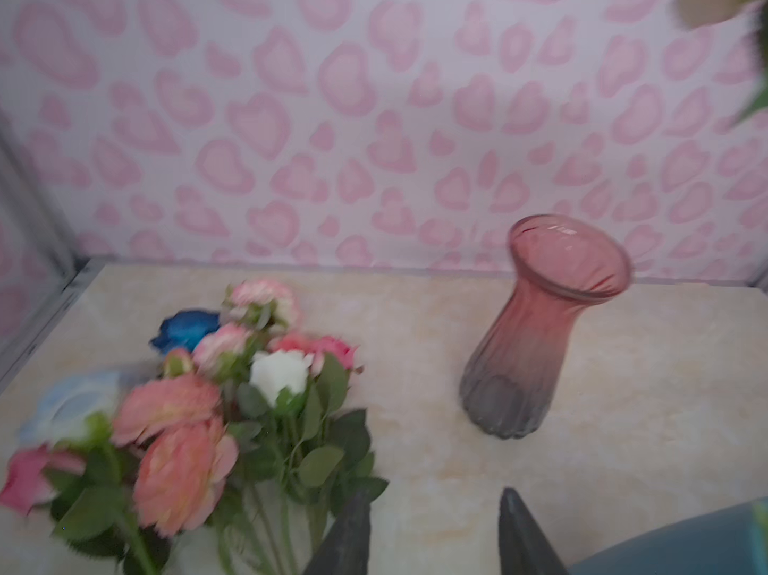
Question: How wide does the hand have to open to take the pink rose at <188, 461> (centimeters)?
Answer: ~6.3 centimeters

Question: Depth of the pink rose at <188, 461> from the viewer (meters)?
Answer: ~0.261 meters

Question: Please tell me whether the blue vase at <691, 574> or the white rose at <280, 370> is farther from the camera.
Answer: the white rose

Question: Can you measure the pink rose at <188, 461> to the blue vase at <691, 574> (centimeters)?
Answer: ~31.1 centimeters

